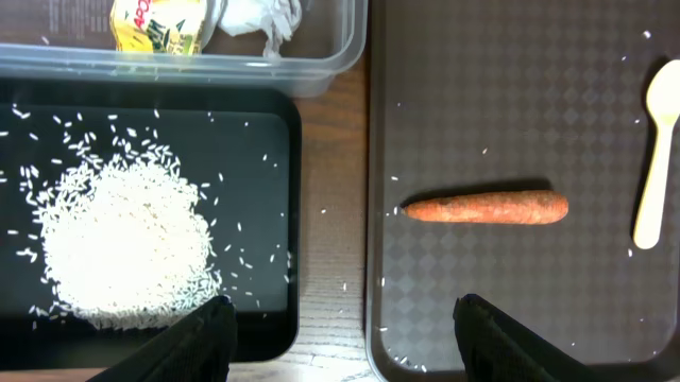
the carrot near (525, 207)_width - 22 mm.
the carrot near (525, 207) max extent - 127 mm.
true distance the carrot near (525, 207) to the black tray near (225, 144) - 235 mm.
